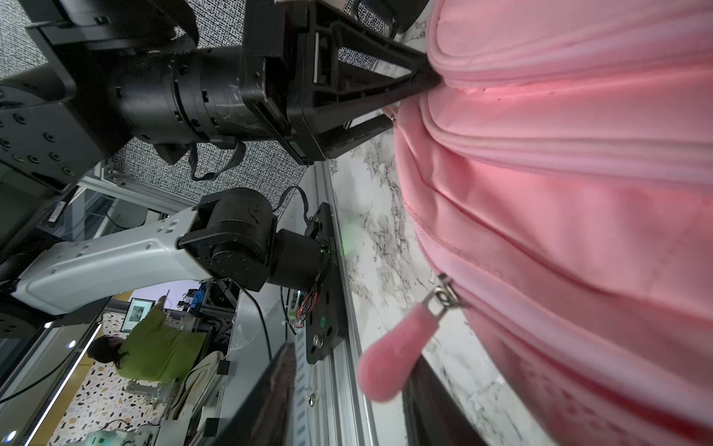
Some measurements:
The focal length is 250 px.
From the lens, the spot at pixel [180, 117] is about 155 mm away.
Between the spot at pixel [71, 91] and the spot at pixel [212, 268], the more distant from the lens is the spot at pixel [212, 268].
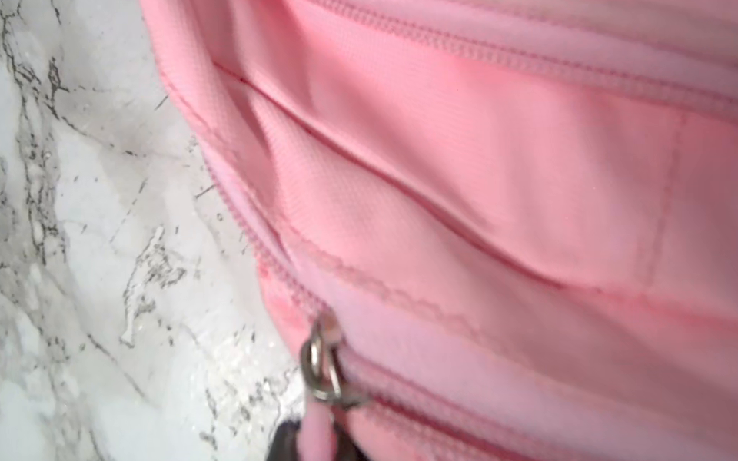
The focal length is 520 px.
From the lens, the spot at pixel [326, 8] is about 103 mm away.
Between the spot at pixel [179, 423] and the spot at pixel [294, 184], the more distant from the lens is the spot at pixel [179, 423].
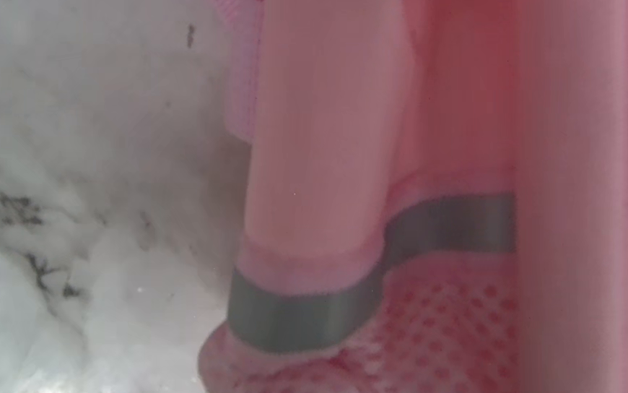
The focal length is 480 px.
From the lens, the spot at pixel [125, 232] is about 113 mm away.
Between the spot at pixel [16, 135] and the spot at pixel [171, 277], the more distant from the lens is the spot at pixel [171, 277].
